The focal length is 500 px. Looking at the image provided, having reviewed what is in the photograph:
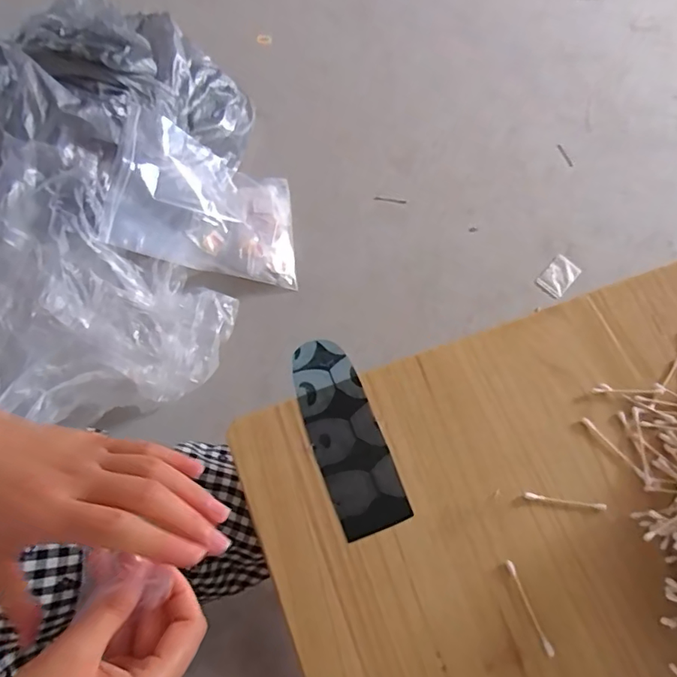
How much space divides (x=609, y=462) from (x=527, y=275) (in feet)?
2.344

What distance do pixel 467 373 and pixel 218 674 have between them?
65.6cm

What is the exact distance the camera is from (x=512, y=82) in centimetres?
125.5

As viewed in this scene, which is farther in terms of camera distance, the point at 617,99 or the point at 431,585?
the point at 617,99

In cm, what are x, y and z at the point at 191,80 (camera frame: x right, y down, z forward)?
(-28.2, -49.5, 96.6)

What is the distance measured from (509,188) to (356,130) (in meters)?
0.388

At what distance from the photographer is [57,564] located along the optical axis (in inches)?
15.38

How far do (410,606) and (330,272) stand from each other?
0.774 metres

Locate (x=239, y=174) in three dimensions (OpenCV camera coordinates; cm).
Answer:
(-21.6, -35.6, 109.2)

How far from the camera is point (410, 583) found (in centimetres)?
39.9

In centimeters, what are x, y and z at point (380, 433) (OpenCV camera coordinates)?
(3.7, 8.4, 44.3)

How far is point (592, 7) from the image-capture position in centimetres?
143.6

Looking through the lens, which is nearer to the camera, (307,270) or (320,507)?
(320,507)

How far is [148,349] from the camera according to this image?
33.92 inches

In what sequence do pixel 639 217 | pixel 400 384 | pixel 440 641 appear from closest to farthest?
pixel 440 641 → pixel 400 384 → pixel 639 217

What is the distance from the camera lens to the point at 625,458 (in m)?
0.453

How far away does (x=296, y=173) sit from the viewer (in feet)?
3.824

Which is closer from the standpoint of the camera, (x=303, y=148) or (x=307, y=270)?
(x=307, y=270)

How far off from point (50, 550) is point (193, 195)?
0.729 meters

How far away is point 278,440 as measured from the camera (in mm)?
433

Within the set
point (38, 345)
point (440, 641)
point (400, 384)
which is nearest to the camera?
point (440, 641)

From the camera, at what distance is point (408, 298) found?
1.056 m

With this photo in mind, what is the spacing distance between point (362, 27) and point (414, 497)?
132.5cm
